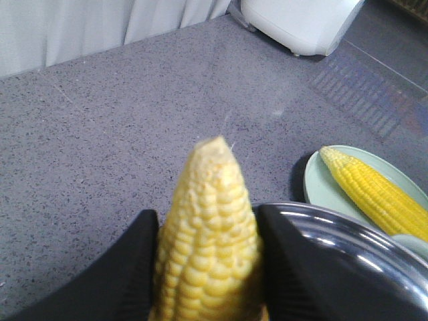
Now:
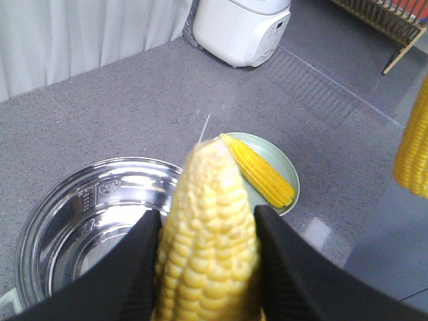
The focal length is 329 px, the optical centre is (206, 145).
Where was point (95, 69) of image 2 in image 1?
[118, 48]
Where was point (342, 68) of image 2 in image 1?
[411, 66]
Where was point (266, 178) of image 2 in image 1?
[413, 221]
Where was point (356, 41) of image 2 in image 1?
[411, 37]
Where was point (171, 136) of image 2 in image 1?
[244, 150]
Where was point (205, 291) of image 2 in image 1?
moved
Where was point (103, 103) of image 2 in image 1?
[136, 97]
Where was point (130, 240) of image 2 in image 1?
on the gripper
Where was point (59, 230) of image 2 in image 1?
out of view
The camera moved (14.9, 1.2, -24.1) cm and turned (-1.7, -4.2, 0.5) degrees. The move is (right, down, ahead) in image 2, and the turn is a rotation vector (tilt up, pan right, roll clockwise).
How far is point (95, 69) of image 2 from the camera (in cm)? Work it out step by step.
Same point in image 1: (118, 48)
Lens distortion: small
Without the rotation = (118, 48) rotated by (1.7, 4.2, -0.5) degrees = (142, 40)
Shift in x = 142 - 95 = 47 px
Pixels from centre = 142 - 206 = -64 px
Depth = (focal length * move right - pixels from centre * move ahead) / shift = (329 * 14.9 - (-64) * (-24.1)) / 47 = (4902.1 - 1542.4) / 47 = 3359.7 / 47 = 71.5 cm
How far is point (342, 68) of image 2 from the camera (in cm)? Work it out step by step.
Same point in image 1: (411, 66)
Lens distortion: small
Without the rotation = (411, 66) rotated by (1.7, 4.2, -0.5) degrees = (447, 49)
Shift in x = 447 - 342 = 105 px
Pixels from centre = 447 - 206 = 241 px
Depth = (focal length * move right - pixels from centre * move ahead) / shift = (329 * 14.9 - 241 * (-24.1)) / 105 = (4902.1 - (-5808.1)) / 105 = 10710.2 / 105 = 102.0 cm
